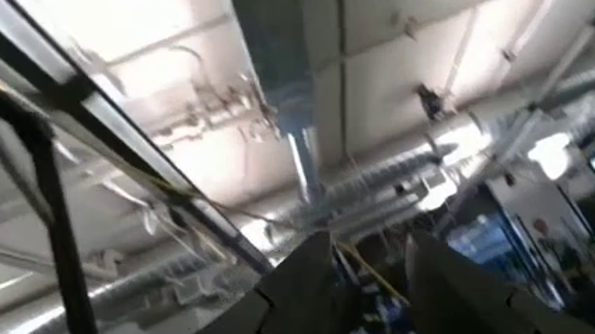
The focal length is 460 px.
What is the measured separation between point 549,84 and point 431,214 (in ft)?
6.80

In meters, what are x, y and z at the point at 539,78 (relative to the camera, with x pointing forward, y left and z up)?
(4.302, -2.399, 0.873)

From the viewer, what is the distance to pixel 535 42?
375.2cm

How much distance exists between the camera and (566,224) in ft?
15.88

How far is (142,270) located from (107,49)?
299.4cm

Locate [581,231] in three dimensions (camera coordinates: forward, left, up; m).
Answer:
(4.735, -3.138, -0.709)

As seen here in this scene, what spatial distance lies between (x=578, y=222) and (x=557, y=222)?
212 mm

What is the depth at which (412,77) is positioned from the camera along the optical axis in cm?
370.7

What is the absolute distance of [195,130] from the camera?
329.8cm

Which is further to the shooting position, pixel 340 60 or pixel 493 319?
pixel 340 60

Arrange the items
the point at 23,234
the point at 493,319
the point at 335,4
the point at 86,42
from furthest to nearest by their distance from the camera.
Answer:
the point at 23,234, the point at 335,4, the point at 86,42, the point at 493,319

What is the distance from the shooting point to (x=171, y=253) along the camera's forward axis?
4.91 metres

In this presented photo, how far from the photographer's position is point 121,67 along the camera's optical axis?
101.80 inches

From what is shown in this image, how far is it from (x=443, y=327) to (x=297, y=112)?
3.21m

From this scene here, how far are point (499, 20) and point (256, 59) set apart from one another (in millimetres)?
1997

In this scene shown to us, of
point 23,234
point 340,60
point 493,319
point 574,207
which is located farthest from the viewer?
point 574,207

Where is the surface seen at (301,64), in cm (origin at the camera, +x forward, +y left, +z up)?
(277.5, -3.3, 62.0)

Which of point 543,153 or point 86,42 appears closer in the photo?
point 86,42

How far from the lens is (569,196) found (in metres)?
4.89

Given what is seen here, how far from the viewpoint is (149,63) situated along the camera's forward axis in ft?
8.65

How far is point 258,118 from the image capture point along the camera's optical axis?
3452 millimetres

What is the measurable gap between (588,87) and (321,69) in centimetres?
297.3

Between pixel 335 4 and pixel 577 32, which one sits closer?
pixel 335 4
